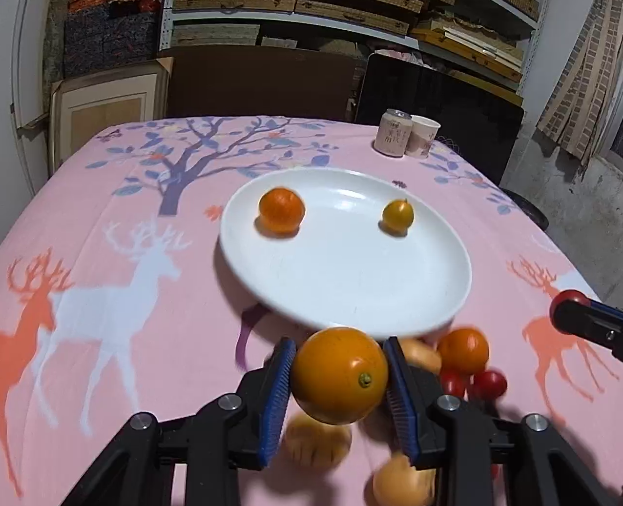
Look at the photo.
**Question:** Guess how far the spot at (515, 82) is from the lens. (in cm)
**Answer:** ~123.6 cm

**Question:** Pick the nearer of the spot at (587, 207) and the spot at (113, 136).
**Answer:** the spot at (113, 136)

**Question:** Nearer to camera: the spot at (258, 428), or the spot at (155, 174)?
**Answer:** the spot at (258, 428)

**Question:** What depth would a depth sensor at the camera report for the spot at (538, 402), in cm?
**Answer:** ~19.7 cm

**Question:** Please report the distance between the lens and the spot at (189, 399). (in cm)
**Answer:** ~17.6 cm

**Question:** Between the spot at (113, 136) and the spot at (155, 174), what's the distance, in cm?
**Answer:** ~24.8 cm

